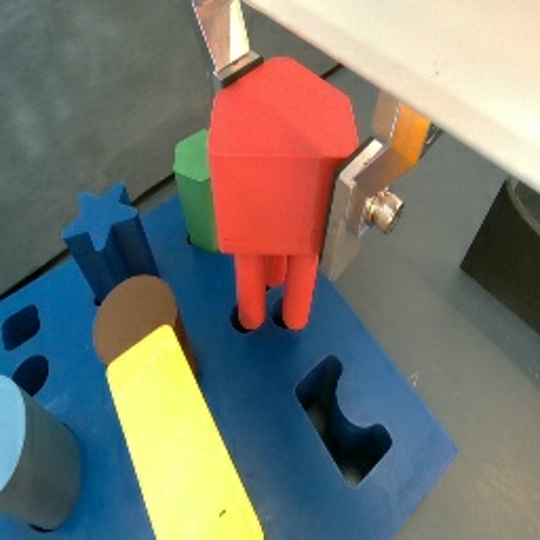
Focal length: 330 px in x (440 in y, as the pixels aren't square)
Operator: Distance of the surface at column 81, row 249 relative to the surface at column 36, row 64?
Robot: Looks like 18.7cm.
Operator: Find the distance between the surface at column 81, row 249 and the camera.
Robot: 19.4cm.
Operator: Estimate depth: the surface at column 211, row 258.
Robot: The surface at column 211, row 258 sits about 24.2cm away.
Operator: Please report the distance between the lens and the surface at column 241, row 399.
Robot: I'd estimate 19.1cm.
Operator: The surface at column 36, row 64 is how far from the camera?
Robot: Somewhere near 29.2cm.
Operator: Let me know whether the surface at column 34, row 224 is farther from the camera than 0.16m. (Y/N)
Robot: Y.
